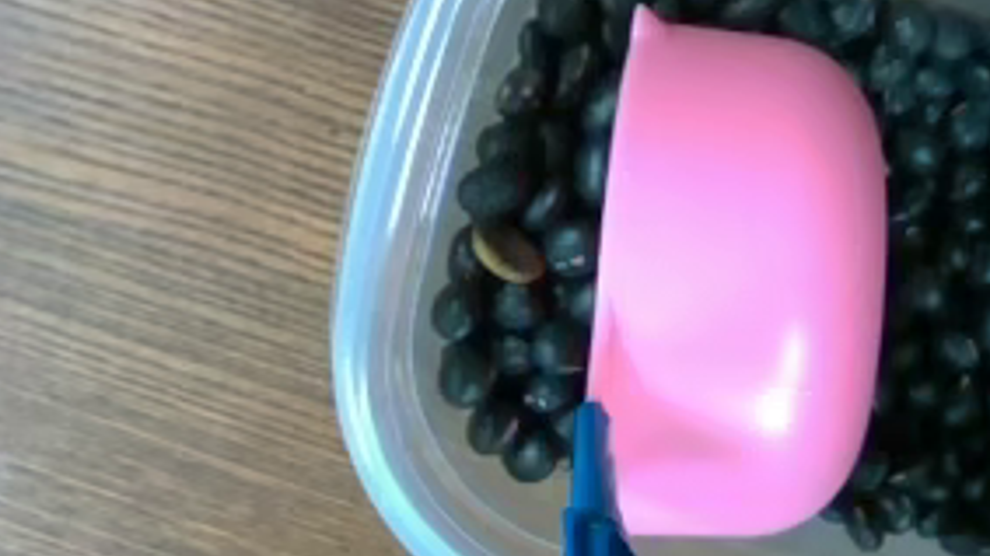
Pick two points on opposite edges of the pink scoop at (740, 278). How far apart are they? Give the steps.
Physical span ≈ 7.4 cm
Edge pixels: (721, 532), (759, 37)
Span in the image = √((759 − 721)² + (532 − 37)²) = 496 px
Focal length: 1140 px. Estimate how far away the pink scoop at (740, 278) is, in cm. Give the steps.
Distance = focal length × physical span / span in the image = 1140 × 7.4 / 496 = 17.0 cm
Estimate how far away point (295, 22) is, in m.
0.214
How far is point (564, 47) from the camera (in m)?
0.173
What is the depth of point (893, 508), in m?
0.197
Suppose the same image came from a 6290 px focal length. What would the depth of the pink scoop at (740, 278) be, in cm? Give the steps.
Distance = focal length × physical span / span in the image = 6290 × 7.4 / 496 = 93.8 cm
